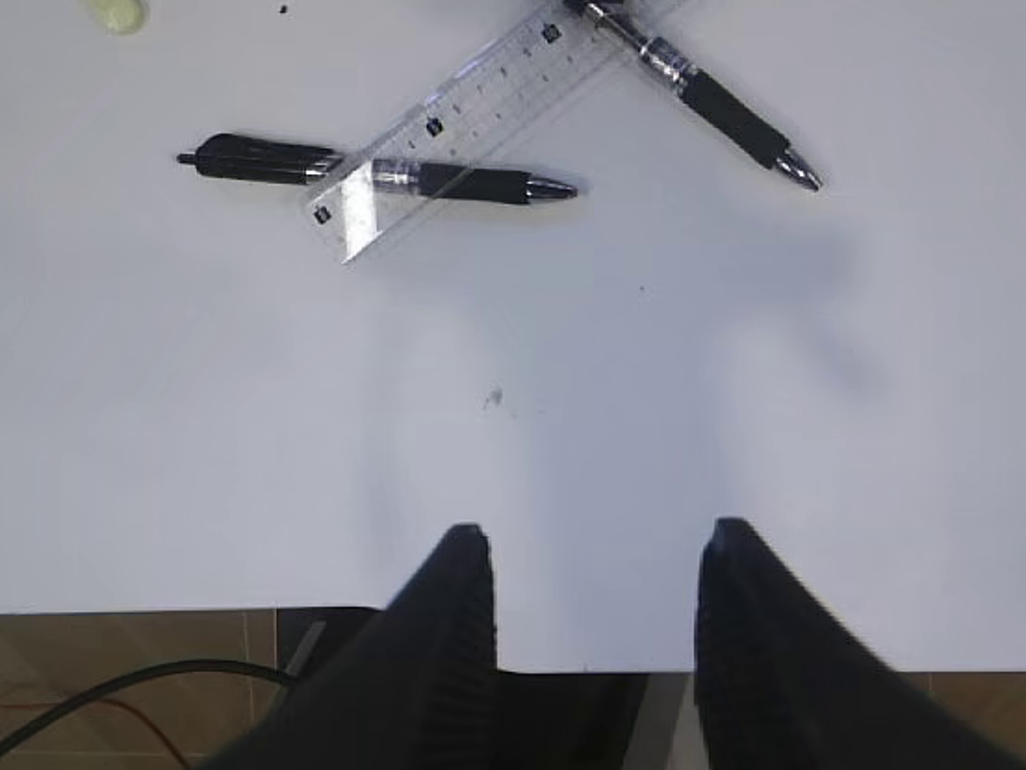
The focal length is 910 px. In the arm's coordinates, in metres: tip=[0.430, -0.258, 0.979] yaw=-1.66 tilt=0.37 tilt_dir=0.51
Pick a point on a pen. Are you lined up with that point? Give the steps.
Pen: pixel (600, 2)
Going straight down, the gripper lands at: (697, 368)
Offset right in the image ~ -0.034 m
Offset up in the image ~ 0.119 m
Image right, in the arm's axes = (cos(yaw), sin(yaw)) = (cos(-1.66), sin(-1.66)) = (-0.089, -0.996)
Image up, in the arm's axes = (-sin(yaw), cos(yaw)) = (0.996, -0.089)
Move = offset right * image right + offset up * image up = -0.034 * (-0.089, -0.996) + 0.119 * (0.996, -0.089) = (0.122, 0.023) m
Target = tip + move = (0.430, -0.258) + (0.122, 0.023) = (0.552, -0.235) m
Length of the move = sqrt(0.122**2 + 0.023**2) = 0.124 m
Lined up (within 0.02 m)? 0.124 >= 0.02, so no
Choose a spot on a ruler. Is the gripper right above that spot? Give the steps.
Ruler: pixel (516, 82)
Going straight down, the gripper lands at: (697, 368)
Offset right in the image ~ -0.062 m
Offset up in the image ~ 0.095 m
Image right, in the arm's axes = (cos(yaw), sin(yaw)) = (cos(-1.66), sin(-1.66)) = (-0.089, -0.996)
Image up, in the arm's axes = (-sin(yaw), cos(yaw)) = (0.996, -0.089)
Move = offset right * image right + offset up * image up = -0.062 * (-0.089, -0.996) + 0.095 * (0.996, -0.089) = (0.100, 0.053) m
Target = tip + move = (0.430, -0.258) + (0.100, 0.053) = (0.530, -0.205) m
Length of the move = sqrt(0.100**2 + 0.053**2) = 0.113 m
Lined up (within 0.02 m)? 0.113 >= 0.02, so no
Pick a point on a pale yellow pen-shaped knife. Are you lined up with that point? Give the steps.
Pale yellow pen-shaped knife: pixel (125, 17)
Going straight down, the gripper lands at: (697, 368)
Offset right in the image ~ -0.212 m
Offset up in the image ~ 0.124 m
Image right, in the arm's axes = (cos(yaw), sin(yaw)) = (cos(-1.66), sin(-1.66)) = (-0.089, -0.996)
Image up, in the arm's axes = (-sin(yaw), cos(yaw)) = (0.996, -0.089)
Move = offset right * image right + offset up * image up = -0.212 * (-0.089, -0.996) + 0.124 * (0.996, -0.089) = (0.142, 0.200) m
Target = tip + move = (0.430, -0.258) + (0.142, 0.200) = (0.572, -0.058) m
Length of the move = sqrt(0.142**2 + 0.200**2) = 0.245 m
Lined up (within 0.02 m)? 0.245 >= 0.02, so no
